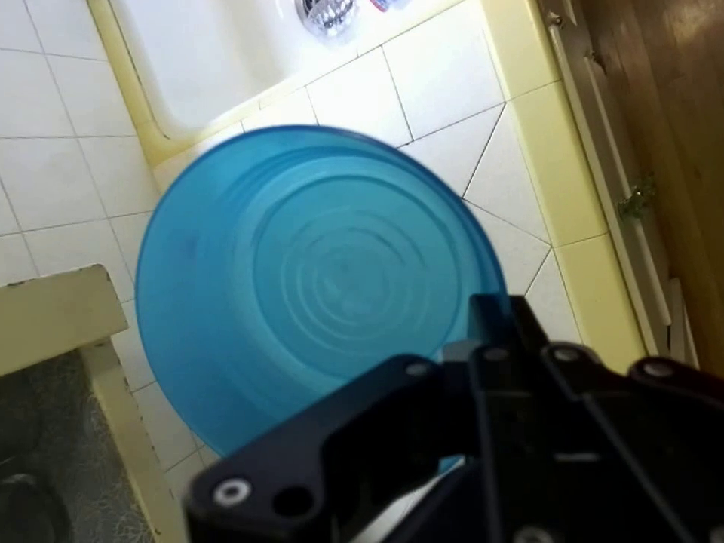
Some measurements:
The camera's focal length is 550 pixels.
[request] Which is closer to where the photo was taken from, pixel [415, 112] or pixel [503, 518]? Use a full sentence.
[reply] Depth-wise, of pixel [415, 112] and pixel [503, 518], the nearer is pixel [503, 518].
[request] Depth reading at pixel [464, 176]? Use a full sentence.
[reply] From where the picture was taken, pixel [464, 176] is about 58.2 cm away.
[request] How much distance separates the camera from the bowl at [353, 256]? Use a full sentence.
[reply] The distance between the camera and the bowl at [353, 256] comes out to 19.5 cm.
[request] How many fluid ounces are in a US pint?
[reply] 16 fluid ounces
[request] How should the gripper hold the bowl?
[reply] Pinch it firmly by the rim and keep it level so it doesn't slip or tip.
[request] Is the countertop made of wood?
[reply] No, it is covered in tiles.
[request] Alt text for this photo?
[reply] A black gripper holds a translucent blue bowl above a white tiled counter with yellow edging, beside a sink.
